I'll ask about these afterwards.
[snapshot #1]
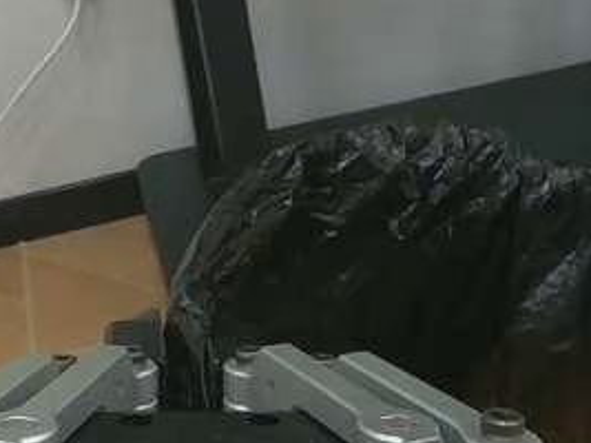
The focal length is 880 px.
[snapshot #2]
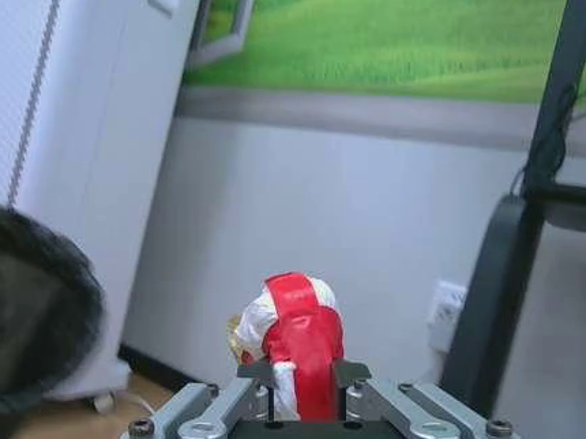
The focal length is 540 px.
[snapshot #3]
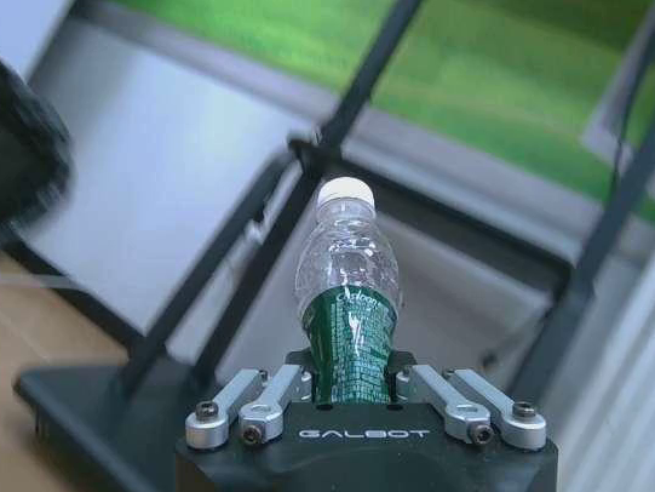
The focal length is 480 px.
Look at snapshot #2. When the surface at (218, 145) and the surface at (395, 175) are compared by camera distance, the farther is the surface at (218, 145).
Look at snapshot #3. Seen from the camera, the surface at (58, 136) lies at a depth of 408 mm.
